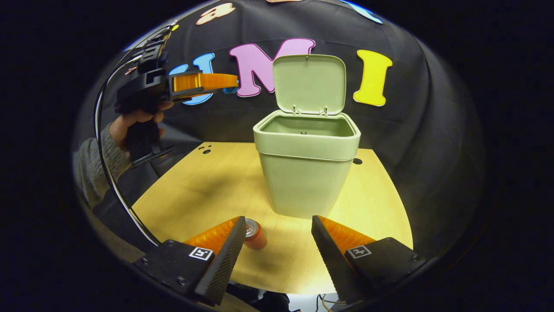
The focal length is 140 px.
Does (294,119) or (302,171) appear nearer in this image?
(302,171)

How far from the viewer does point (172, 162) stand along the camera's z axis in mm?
847

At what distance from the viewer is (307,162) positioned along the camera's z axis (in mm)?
232

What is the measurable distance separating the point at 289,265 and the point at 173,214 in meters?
0.428

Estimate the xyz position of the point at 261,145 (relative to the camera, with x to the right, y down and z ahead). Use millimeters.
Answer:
(-27, -30, 245)

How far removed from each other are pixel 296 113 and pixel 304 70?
143 mm

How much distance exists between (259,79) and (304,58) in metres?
0.280

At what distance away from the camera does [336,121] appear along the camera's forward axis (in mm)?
341

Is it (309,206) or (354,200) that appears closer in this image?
(309,206)

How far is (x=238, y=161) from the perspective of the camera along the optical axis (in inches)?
25.75

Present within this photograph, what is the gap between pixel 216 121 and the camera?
69.9cm

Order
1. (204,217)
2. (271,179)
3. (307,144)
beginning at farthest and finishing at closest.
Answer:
(204,217), (271,179), (307,144)

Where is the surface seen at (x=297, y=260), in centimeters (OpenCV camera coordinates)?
(4.8, 26.2, 24.2)

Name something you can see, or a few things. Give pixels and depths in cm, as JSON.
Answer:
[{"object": "bin", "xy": [306, 173], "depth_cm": 24.8}, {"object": "can", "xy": [254, 234], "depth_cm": 22.2}, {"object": "table", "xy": [203, 186], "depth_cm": 50.1}]

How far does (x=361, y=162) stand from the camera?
553 mm

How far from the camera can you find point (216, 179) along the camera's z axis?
1.784ft

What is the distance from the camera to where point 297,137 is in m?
0.210

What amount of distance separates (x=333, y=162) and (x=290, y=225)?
9.27 inches
